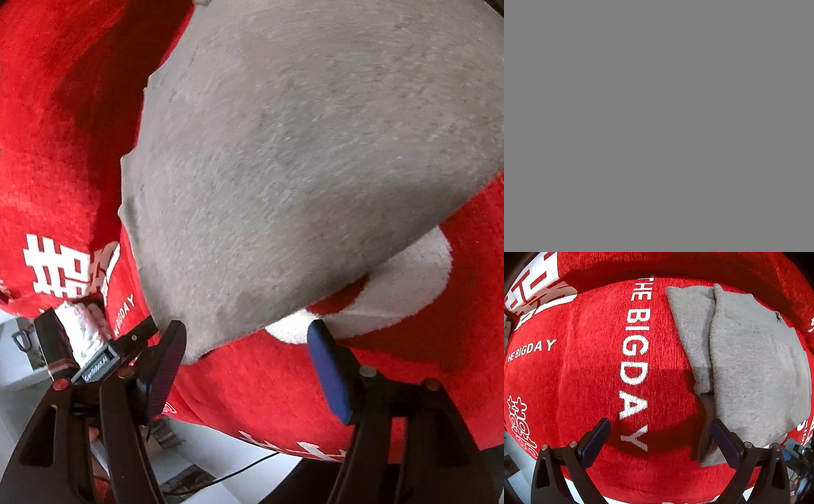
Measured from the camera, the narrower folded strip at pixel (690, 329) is 12.6 centimetres away.
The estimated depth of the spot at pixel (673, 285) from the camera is 14.4 centimetres.
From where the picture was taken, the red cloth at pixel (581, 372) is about 13.2 centimetres away.
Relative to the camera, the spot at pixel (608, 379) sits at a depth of 13.1 centimetres.
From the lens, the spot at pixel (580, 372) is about 13.2 centimetres away.
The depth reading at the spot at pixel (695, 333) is 12.5 centimetres.
